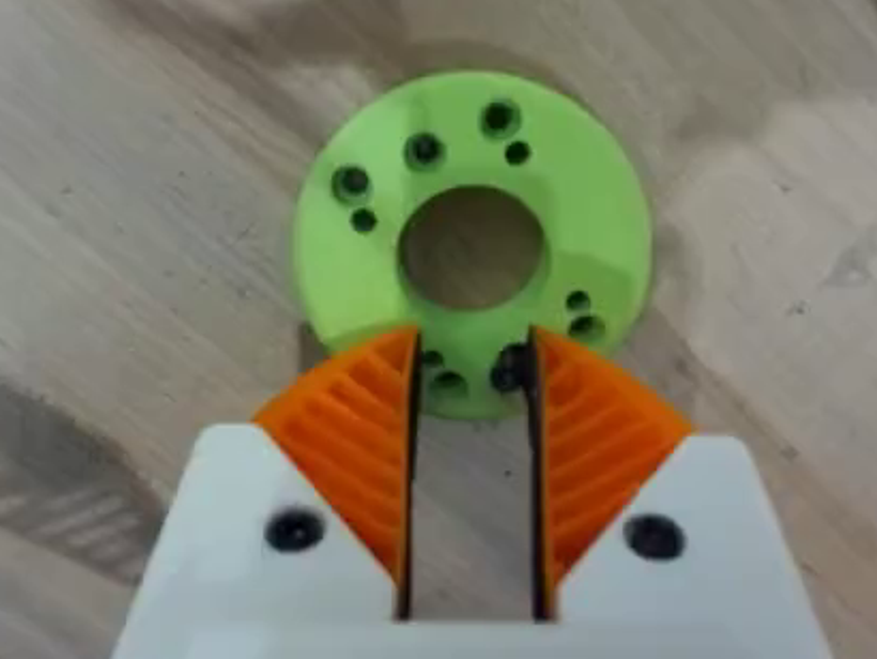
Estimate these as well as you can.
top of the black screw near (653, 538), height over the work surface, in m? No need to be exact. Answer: It reaches 0.12 m.
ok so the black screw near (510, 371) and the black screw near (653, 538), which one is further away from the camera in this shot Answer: The black screw near (510, 371) is further away.
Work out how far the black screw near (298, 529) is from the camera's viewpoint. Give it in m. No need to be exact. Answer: Looks like 0.11 m.
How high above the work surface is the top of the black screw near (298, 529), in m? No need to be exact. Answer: Its top is 0.12 m up.
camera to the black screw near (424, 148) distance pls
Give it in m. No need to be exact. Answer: 0.19 m, roughly.
